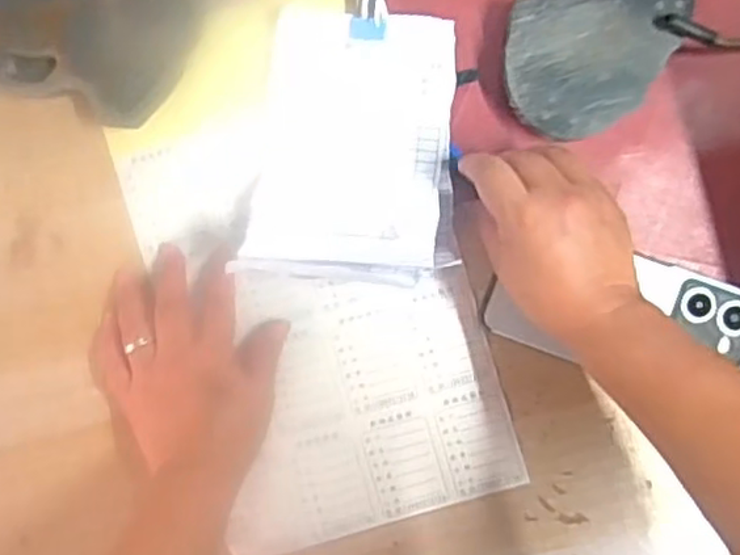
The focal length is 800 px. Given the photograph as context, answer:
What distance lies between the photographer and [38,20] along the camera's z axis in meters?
0.49

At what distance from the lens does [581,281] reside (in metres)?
0.45

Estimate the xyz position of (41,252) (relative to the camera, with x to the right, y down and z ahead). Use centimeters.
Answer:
(-22.3, -1.7, 52.3)

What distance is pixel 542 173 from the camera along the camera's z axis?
1.509ft

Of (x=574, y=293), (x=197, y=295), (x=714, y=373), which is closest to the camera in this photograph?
(x=714, y=373)

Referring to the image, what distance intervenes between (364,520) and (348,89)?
282mm

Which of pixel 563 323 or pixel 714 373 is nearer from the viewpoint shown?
pixel 714 373

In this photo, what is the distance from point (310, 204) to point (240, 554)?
0.23 meters

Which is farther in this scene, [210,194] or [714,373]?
[210,194]

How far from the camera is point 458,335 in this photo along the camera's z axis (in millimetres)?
526

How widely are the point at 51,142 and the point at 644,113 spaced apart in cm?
38.8

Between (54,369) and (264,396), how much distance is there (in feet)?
0.51

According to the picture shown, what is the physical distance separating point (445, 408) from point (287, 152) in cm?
19.7

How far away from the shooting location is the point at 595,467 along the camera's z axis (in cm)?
53.5

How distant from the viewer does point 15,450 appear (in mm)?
526

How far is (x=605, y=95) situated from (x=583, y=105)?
0.01 meters

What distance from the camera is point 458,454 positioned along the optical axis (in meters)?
0.53

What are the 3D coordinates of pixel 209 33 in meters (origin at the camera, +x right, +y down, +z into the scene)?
(-0.105, -0.158, 0.505)

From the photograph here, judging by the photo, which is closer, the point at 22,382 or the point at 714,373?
the point at 714,373

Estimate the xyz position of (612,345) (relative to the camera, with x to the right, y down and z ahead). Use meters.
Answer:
(0.125, 0.036, 0.429)

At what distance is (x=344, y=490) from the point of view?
0.53m

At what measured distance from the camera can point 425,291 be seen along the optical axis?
527 millimetres

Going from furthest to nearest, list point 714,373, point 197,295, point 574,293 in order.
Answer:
point 197,295 > point 574,293 > point 714,373
